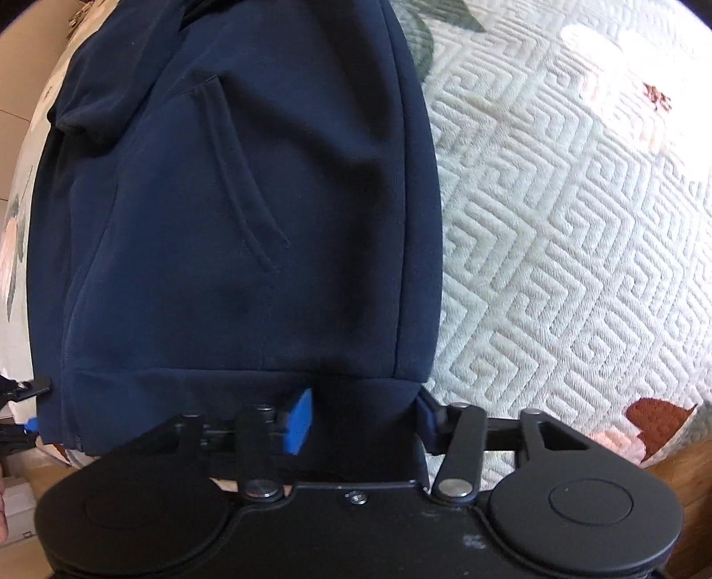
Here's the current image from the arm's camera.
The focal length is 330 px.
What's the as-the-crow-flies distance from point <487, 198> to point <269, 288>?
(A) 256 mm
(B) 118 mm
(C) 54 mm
B
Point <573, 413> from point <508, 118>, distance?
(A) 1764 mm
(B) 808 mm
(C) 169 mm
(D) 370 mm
C
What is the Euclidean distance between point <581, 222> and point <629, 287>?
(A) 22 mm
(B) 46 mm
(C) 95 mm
B
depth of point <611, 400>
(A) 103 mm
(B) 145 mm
B
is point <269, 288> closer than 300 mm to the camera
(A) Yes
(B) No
A
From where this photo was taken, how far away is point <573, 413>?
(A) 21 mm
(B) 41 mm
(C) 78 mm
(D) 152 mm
D
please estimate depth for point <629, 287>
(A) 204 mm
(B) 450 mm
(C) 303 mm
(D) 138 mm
D
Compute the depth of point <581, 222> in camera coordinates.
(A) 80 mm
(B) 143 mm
B
